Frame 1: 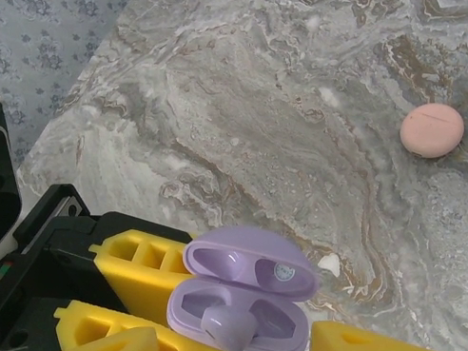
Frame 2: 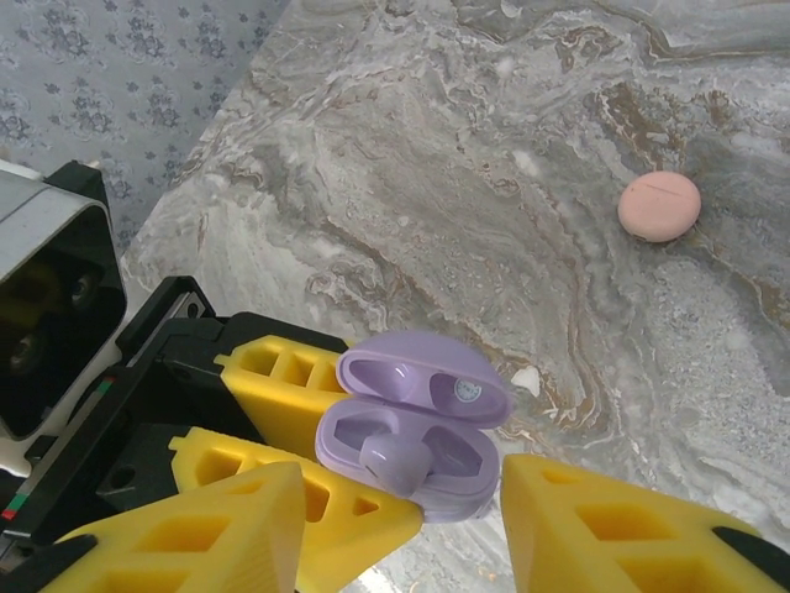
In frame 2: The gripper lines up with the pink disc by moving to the right.
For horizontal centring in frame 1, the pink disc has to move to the left.
